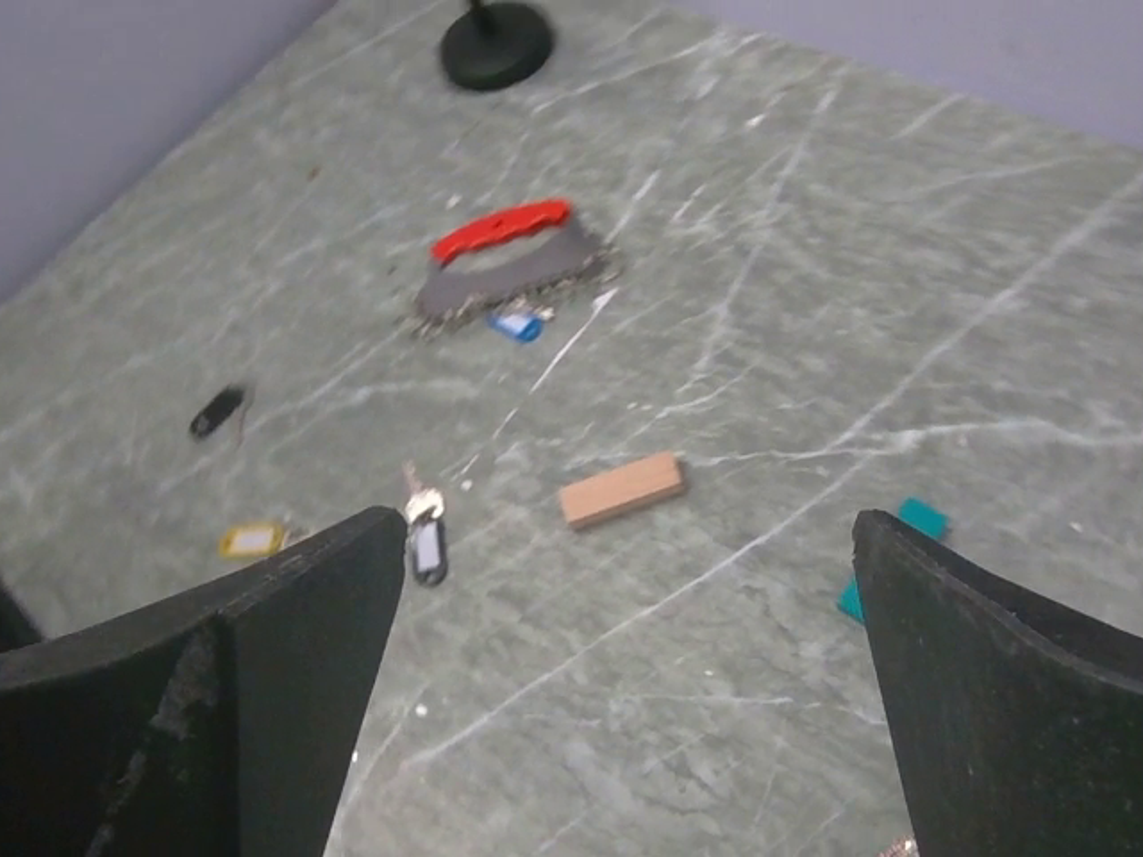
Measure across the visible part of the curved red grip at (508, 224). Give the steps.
Real span: about 11.7 cm
Opposite edges: (431, 252), (569, 204)
Span in the image = sqrt((569 - 431)^2 + (252 - 204)^2) = 146 px
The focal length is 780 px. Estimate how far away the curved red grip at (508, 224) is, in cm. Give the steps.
Distance = focal length * real span / span in the image = 780 * 11.7 / 146 = 62.5 cm
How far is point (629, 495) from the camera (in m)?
0.47
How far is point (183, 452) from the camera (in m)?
0.58
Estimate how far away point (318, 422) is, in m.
0.57
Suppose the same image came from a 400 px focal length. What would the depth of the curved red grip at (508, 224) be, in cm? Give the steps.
Distance = focal length * real span / span in the image = 400 * 11.7 / 146 = 32.1 cm
